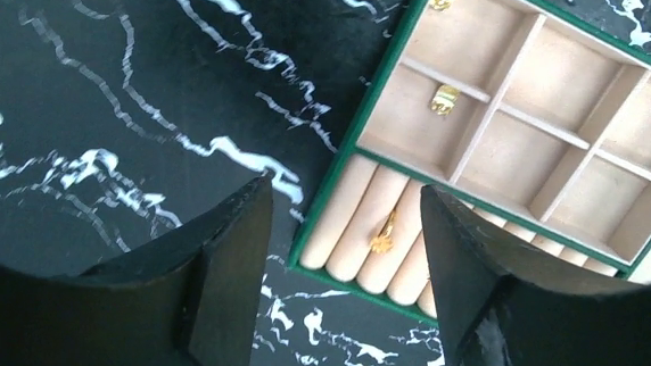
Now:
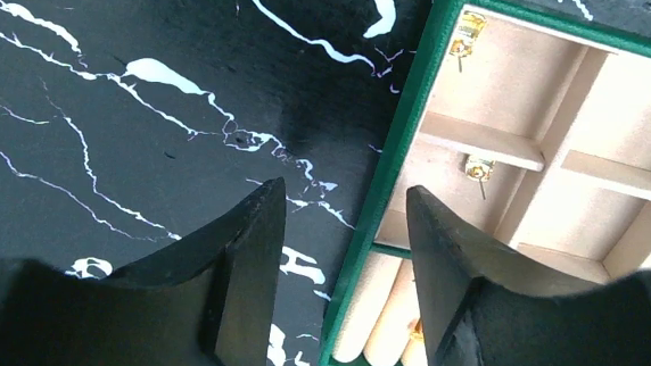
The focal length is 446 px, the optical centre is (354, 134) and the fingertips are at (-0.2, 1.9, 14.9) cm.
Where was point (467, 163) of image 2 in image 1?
[433, 100]
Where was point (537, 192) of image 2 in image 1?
[481, 127]
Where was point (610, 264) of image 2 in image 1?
[535, 207]
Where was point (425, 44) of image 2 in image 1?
[414, 0]
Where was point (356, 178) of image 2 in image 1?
[345, 105]
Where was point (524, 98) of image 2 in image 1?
[480, 53]
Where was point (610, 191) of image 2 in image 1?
[535, 129]
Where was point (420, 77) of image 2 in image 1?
[405, 24]
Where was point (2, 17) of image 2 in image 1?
out of view
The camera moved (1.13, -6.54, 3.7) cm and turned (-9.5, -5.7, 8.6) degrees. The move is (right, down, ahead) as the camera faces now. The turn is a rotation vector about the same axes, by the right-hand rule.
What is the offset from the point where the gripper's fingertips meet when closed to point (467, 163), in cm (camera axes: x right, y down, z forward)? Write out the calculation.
In image 1: (433, 100)
Lens distortion: small
Without the rotation = (433, 100) rotated by (9.5, 5.7, -8.6) degrees = (471, 7)
Parallax in y = 7 − 163 = -156 px
Pixels from centre = 7 − 134 = -127 px
Depth = (focal length × move down − pixels from centre × move ahead) / parallax = (446 × (-6.54) − (-127) × 3.7) / (-156) = (-2916.84 − (-469.9)) / (-156) = -2446.94 / (-156) = 15.7 cm
Right of the camera = (x − centre x) × depth / focal length = (467 − 354) × 15.7 / 446 = 4.0 cm
Down from the camera = (y − centre y) × depth / focal length = (163 − 134) × 15.7 / 446 = 1.0 cm
From the fingertips = (right, down, depth) − fingertips = (4.0, 1.0, 15.7) − (-0.2, 1.9, 14.9) = (4.2, -0.9, 0.8) cm
Between the fingers? maybe
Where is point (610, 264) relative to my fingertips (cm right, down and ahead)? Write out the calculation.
In image 1: (535, 207)
Lens distortion: small
Without the rotation = (535, 207) rotated by (9.5, 5.7, -8.6) degrees = (591, 102)
Parallax in y = 102 − 264 = -162 px
Pixels from centre = 102 − 134 = -32 px
Depth = (focal length × move down − pixels from centre × move ahead) / parallax = (446 × (-6.54) − (-32) × 3.7) / (-162) = (-2916.84 − (-118.4)) / (-162) = -2798.44 / (-162) = 17.3 cm
Right of the camera ≈ 10.1 cm
Down from the camera ≈ 5.1 cm
From the fingertips = (right, down, depth) − fingertips = (10.1, 5.1, 17.3) − (-0.2, 1.9, 14.9) = (10.3, 3.2, 2.4) cm
Between the fingers? no
